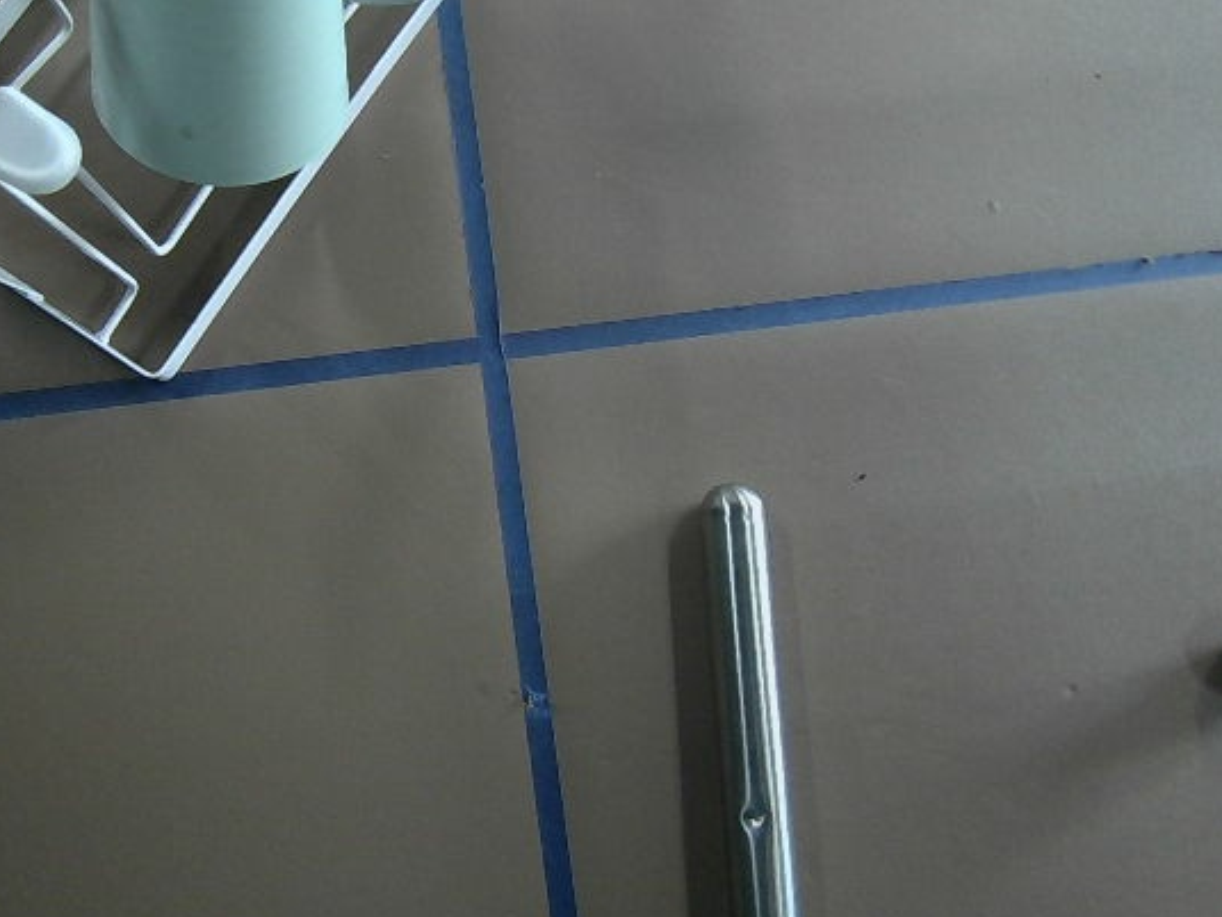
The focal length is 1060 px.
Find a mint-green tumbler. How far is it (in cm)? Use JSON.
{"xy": [217, 51], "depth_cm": 27.4}
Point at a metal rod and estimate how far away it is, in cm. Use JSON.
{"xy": [760, 822], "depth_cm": 37.8}
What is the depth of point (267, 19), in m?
0.271
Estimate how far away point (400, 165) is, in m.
0.408
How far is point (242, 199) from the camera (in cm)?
40.2
